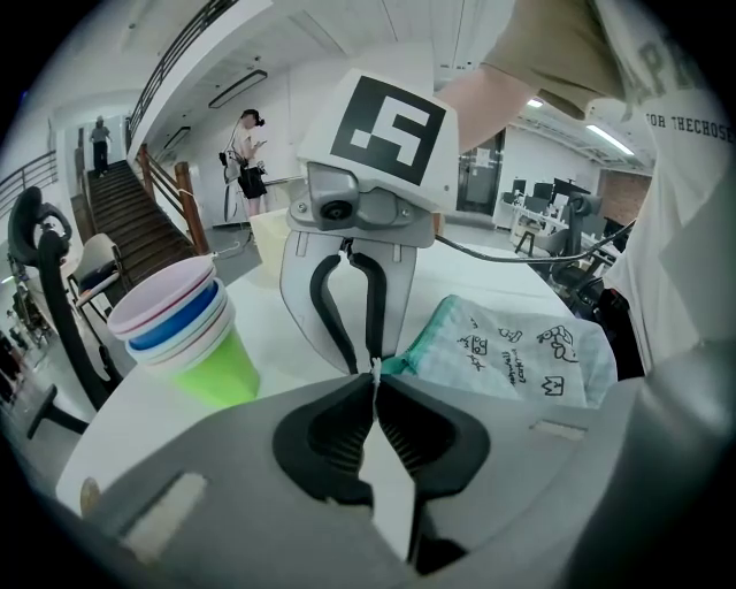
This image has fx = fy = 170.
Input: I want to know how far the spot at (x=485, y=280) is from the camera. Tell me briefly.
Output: It's roughly 0.258 metres from the lens.
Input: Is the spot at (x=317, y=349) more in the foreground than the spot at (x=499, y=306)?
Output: yes
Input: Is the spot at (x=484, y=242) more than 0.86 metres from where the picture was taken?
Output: yes
